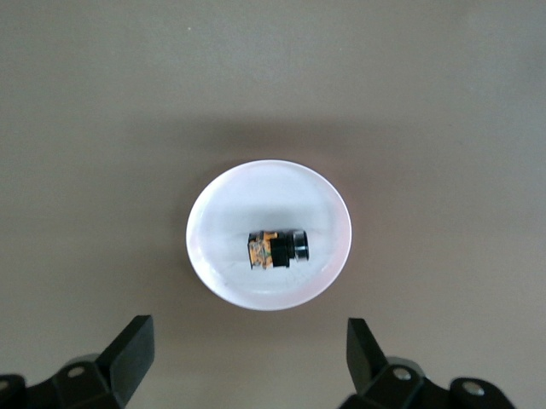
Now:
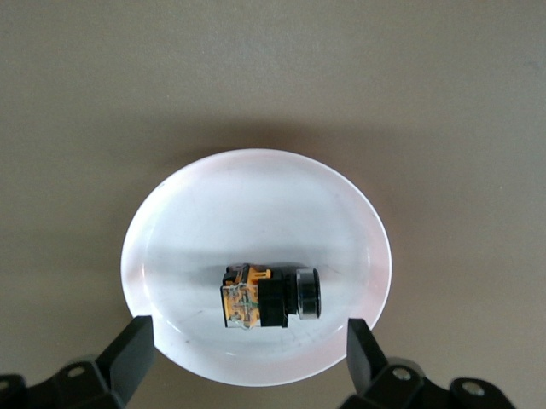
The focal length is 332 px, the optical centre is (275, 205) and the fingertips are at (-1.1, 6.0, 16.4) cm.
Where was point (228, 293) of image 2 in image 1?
[252, 247]
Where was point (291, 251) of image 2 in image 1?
[288, 221]
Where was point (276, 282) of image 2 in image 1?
[281, 240]
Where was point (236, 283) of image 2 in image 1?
[256, 241]
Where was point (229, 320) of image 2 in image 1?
[253, 265]
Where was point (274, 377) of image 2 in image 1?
[282, 303]
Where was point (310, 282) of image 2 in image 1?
[302, 239]
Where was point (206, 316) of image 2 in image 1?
[237, 266]
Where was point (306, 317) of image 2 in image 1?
[300, 260]
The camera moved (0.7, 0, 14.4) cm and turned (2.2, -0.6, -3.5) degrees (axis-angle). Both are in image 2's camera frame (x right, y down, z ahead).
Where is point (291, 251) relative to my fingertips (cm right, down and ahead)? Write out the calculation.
Same point in image 1: (288, 221)
Lens distortion: small, but the shift is too small to rely on once the turn is undone
Depth ~ 24.2 cm
Right of the camera = (x - centre x) * depth / focal length = (291 - 275) * 24.2 / 332 = 1.2 cm
Down from the camera = (y - centre y) * depth / focal length = (251 - 205) * 24.2 / 332 = 3.4 cm
Offset = (right, down, depth) - fingertips = (1.2, 3.4, 24.2) - (-1.1, 6.0, 16.4) = (2.3, -2.6, 7.8) cm
If I closed now, would that point be between the fingertips? no
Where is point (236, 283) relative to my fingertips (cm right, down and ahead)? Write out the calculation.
Same point in image 1: (256, 241)
Lens distortion: small
With the camera's turn undone = (256, 241) rotated by (-2.2, 0.6, 3.5) degrees = (257, 253)
Shift in y = 253 - 283 = -30 px
Pixels from centre = 253 - 205 = 48 px
Depth = (focal length * move down - pixels from centre * move ahead) / shift = (332 * 0 - 48 * 14.4) / (-30) = (0 - 691.2) / (-30) = -691.2 / (-30) = 23.0 cm
Right of the camera = (x - centre x) * depth / focal length = (236 - 275) * 23.0 / 332 = -2.7 cm
Down from the camera = (y - centre y) * depth / focal length = (283 - 205) * 23.0 / 332 = 5.4 cm
Offset = (right, down, depth) - fingertips = (-2.7, 5.4, 23.0) - (-1.1, 6.0, 16.4) = (-1.6, -0.6, 6.6) cm
If I closed now, would that point be between the fingertips? no
